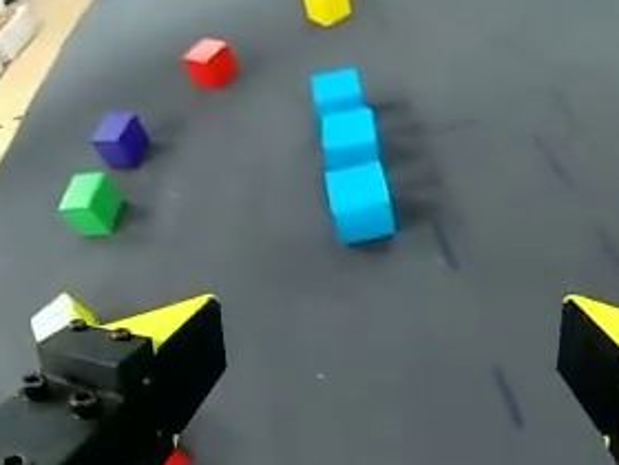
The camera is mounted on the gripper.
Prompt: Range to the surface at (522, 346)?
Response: 19.7 centimetres.

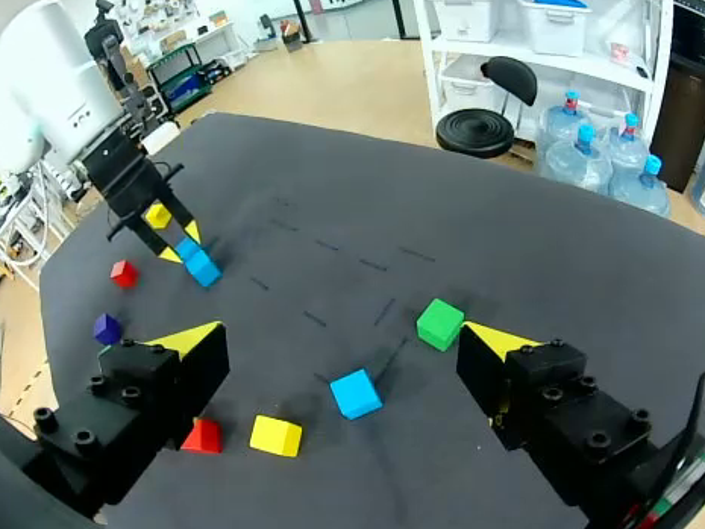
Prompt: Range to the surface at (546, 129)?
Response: 98.5 centimetres.

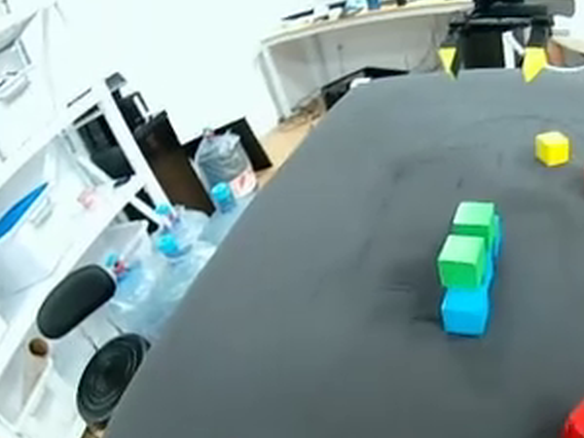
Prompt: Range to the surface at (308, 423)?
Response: 28.3 centimetres.

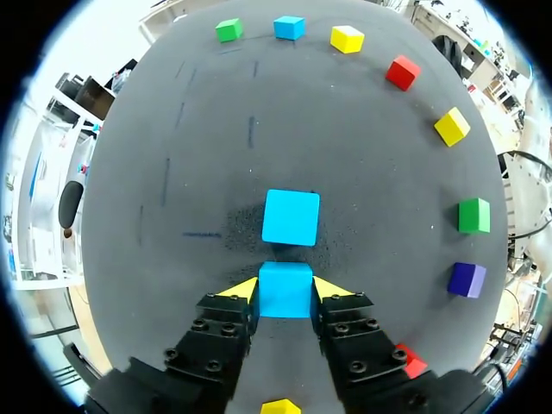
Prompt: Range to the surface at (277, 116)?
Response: 14.3 centimetres.

